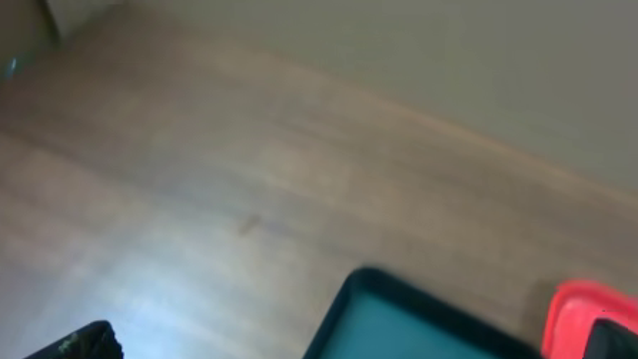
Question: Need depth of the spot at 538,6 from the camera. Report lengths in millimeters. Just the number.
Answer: 456

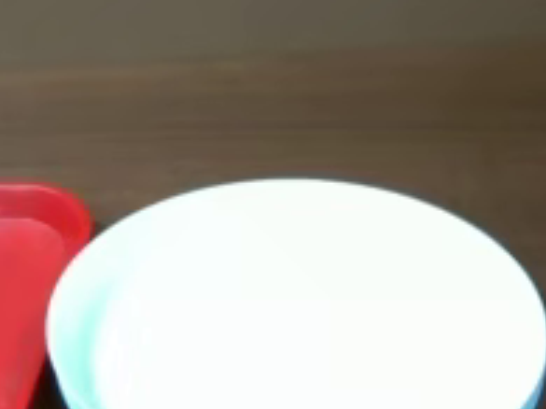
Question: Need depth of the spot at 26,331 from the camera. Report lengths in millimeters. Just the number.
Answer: 384

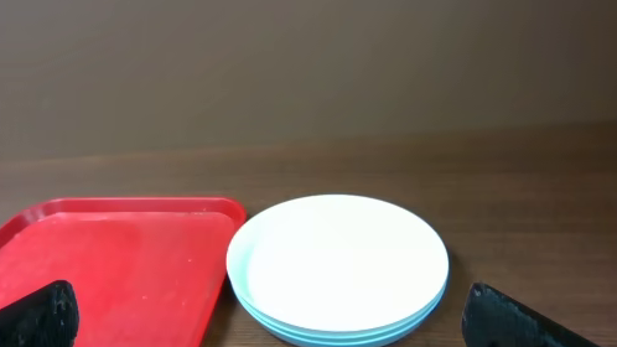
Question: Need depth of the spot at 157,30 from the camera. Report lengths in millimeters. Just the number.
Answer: 558

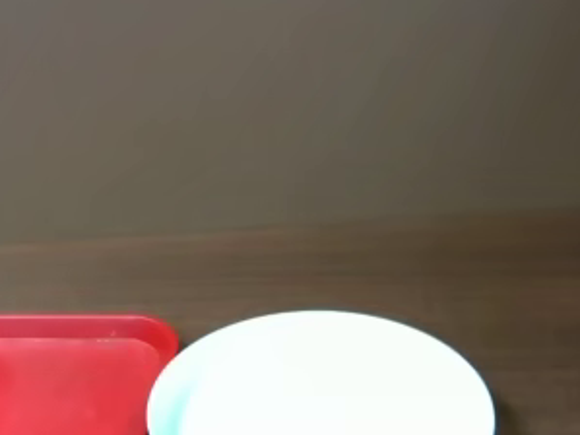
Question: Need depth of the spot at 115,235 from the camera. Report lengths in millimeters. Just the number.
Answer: 641

